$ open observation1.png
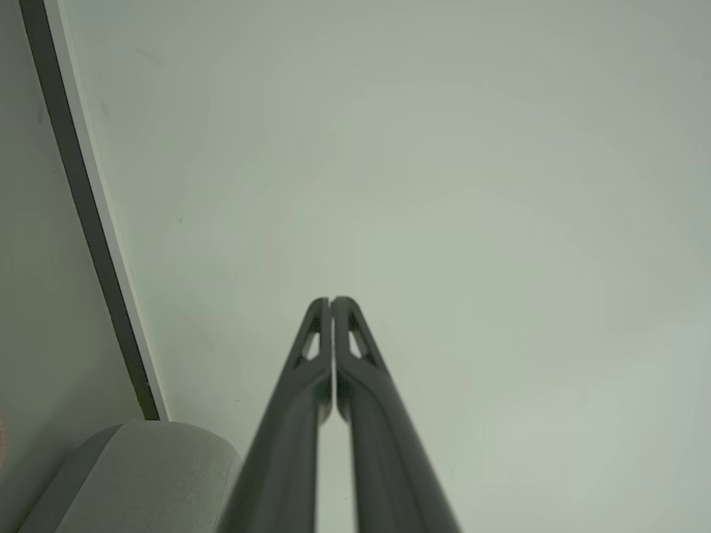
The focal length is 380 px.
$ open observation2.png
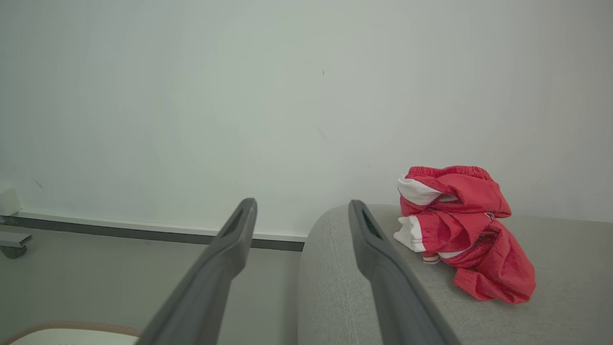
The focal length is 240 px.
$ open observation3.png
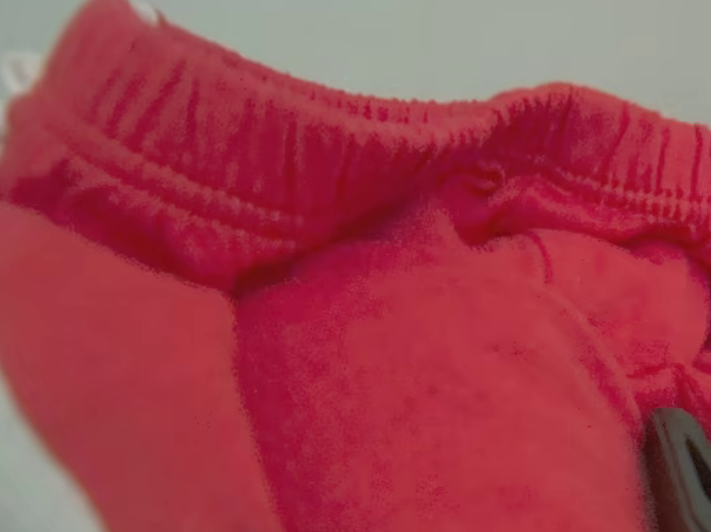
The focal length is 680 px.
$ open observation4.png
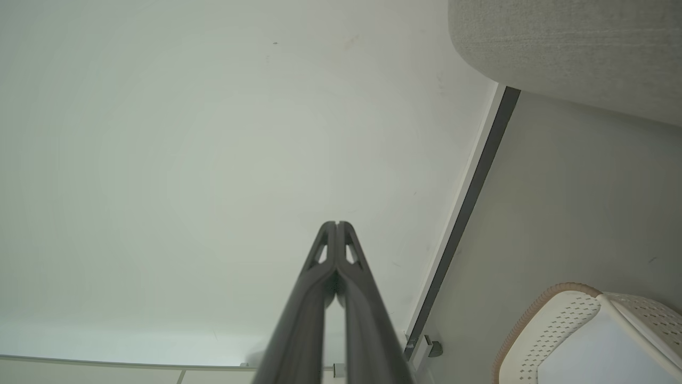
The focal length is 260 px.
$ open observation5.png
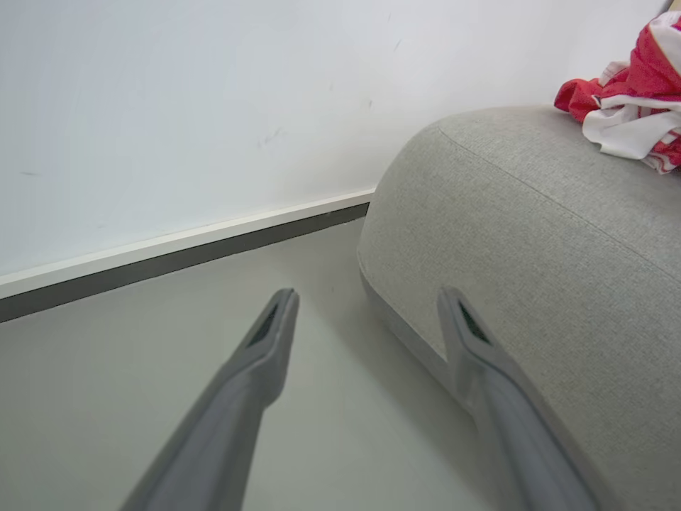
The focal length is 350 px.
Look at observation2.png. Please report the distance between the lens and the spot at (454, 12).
54.2 centimetres
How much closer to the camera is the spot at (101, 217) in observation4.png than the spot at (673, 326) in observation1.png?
11.4 centimetres
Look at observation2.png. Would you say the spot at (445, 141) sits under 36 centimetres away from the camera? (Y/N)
N
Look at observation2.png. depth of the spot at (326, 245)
40.9 centimetres
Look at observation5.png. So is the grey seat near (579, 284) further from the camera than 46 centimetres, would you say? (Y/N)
N
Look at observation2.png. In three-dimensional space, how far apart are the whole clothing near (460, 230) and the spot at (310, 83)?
50.2 centimetres
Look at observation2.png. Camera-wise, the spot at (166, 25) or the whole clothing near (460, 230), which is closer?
the whole clothing near (460, 230)
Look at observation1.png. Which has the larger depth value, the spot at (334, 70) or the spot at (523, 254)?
the spot at (523, 254)
